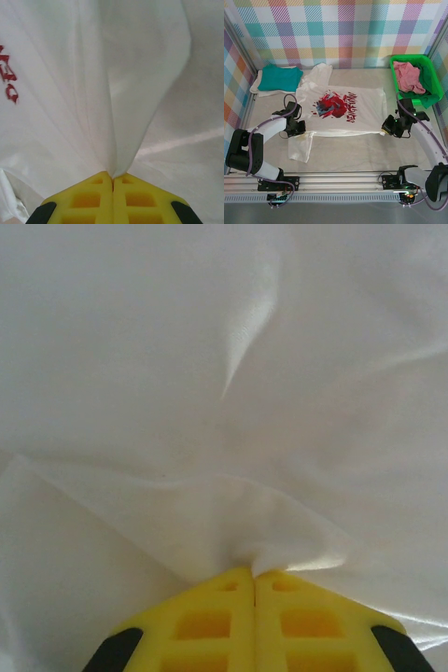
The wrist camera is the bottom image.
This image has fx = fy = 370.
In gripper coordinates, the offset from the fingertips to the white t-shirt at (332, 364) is 0.8 inches right, 2.0 inches up and 1.0 inches forward.
